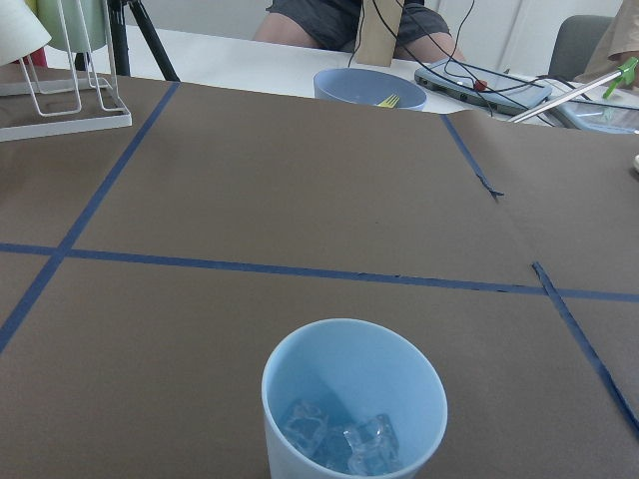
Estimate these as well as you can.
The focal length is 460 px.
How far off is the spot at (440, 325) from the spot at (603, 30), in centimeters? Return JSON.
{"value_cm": 170.7}

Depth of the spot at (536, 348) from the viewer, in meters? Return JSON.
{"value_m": 0.339}

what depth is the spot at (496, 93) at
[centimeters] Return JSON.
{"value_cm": 105.4}

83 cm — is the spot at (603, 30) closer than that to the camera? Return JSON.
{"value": false}

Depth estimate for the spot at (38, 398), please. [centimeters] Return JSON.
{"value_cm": 25.8}

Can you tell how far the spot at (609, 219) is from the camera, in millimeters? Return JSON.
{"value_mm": 515}

